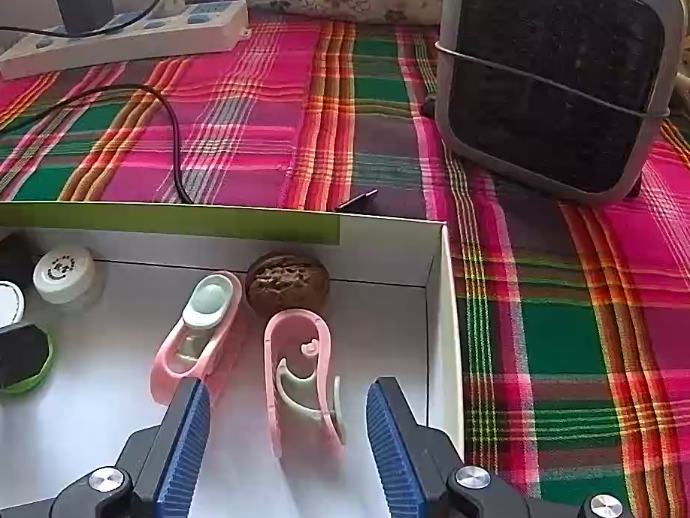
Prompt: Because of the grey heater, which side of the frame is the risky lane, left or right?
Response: right

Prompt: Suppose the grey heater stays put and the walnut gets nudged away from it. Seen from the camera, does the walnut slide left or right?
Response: left

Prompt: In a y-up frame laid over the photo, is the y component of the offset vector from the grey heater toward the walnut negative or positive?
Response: negative

